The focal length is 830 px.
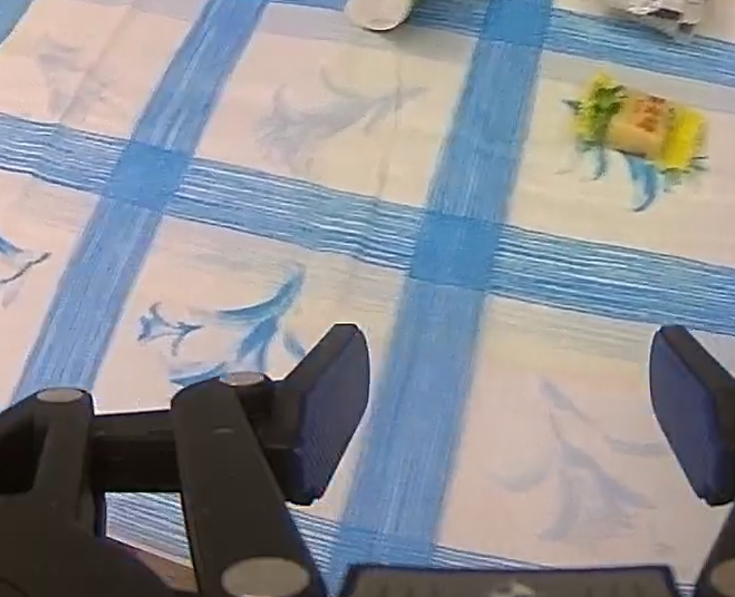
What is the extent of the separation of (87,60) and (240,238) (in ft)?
0.387

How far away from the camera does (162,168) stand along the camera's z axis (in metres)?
0.310

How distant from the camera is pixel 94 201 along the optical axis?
1.003 ft

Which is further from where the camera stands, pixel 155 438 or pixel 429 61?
pixel 429 61

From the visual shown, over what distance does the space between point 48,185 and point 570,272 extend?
200 mm

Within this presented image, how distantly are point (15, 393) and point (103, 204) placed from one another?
8.0 centimetres

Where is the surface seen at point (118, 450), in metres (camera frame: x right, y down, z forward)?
(-0.030, 0.019, 0.096)

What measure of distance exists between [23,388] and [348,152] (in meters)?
0.147

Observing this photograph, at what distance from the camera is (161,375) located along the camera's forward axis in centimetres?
27.3

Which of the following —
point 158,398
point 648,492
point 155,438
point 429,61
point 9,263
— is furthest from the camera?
point 429,61

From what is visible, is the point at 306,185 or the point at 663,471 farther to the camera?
the point at 306,185

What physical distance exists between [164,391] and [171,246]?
55mm

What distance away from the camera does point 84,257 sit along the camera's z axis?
295mm

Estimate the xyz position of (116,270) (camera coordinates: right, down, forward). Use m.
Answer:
(-0.090, -0.008, 0.292)

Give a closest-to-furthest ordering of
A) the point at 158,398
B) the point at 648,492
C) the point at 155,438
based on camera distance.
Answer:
the point at 155,438 < the point at 648,492 < the point at 158,398

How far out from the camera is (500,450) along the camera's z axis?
0.253 meters

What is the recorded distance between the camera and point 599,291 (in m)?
0.274

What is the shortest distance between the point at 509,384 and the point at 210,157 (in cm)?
14.0

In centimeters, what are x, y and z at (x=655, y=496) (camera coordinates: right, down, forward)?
(8.5, 6.3, 24.1)

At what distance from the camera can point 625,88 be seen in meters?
0.298

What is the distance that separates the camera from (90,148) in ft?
1.039

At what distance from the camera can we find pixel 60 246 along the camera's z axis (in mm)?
297
